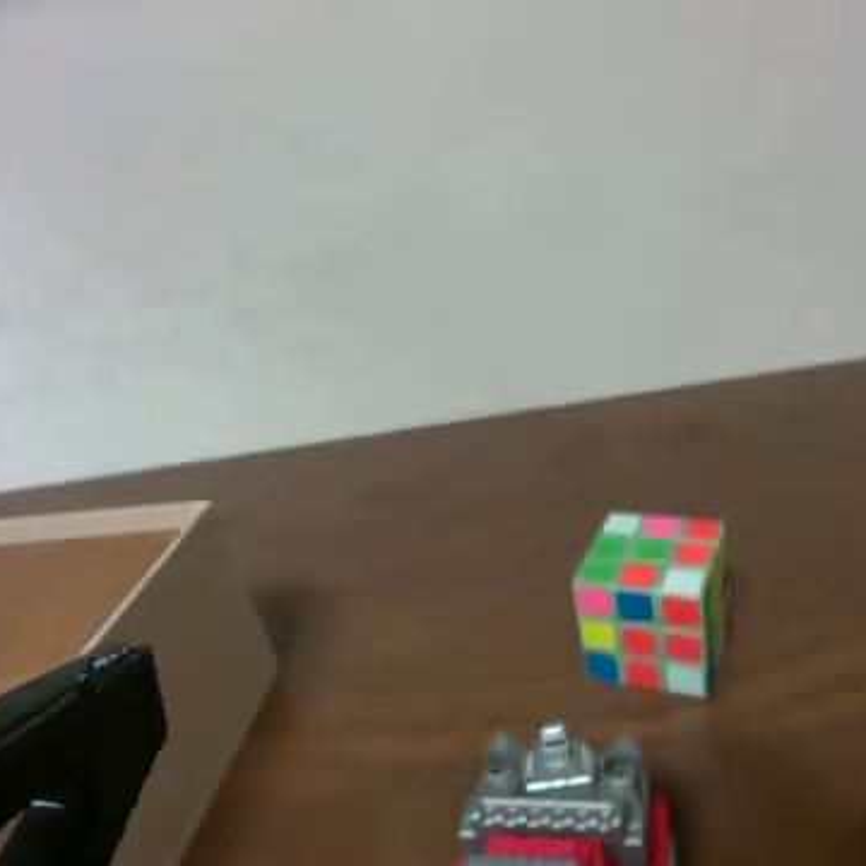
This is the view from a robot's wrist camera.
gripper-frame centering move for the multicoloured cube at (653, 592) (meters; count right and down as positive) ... 0.052, 0.119
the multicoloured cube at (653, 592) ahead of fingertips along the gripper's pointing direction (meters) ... 0.188
